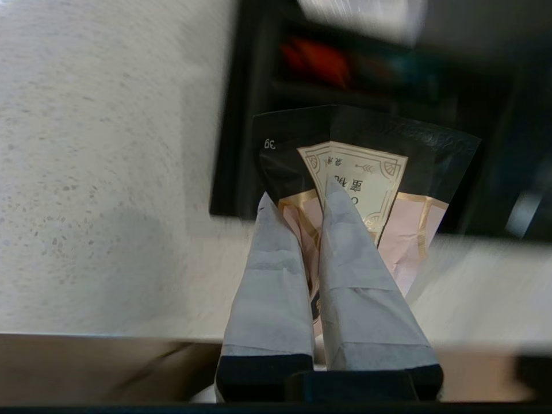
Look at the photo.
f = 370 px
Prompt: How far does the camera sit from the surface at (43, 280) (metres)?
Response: Estimated at 0.270 m.

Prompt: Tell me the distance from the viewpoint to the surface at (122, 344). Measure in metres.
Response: Around 0.299 m.

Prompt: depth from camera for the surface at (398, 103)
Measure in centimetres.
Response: Approximately 23.9 cm.

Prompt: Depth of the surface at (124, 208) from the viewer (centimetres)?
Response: Estimated at 27.8 cm.

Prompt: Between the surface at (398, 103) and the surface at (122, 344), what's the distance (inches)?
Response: They're about 10.8 in apart.

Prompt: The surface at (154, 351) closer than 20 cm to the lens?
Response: No

